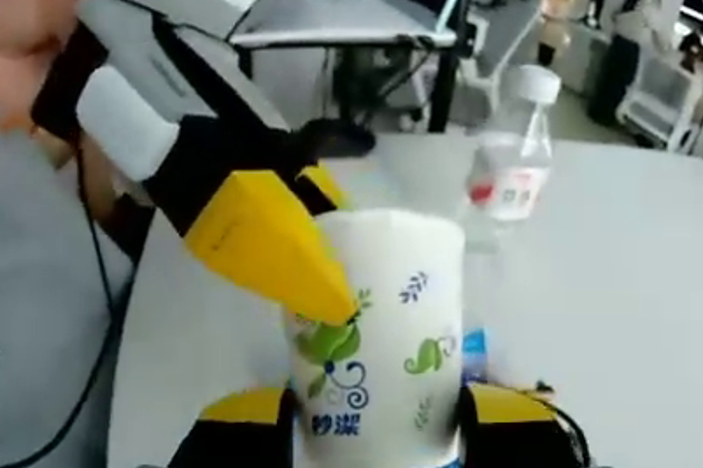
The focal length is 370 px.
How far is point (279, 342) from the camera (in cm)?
24.6
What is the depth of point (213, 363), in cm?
22.5
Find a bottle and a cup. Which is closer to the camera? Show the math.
Bottle: at (512, 158), depth ~ 24.5 cm
Cup: at (376, 381), depth ~ 9.4 cm
Depths: 9.4 < 24.5
Closer: cup
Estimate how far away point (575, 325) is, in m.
0.275
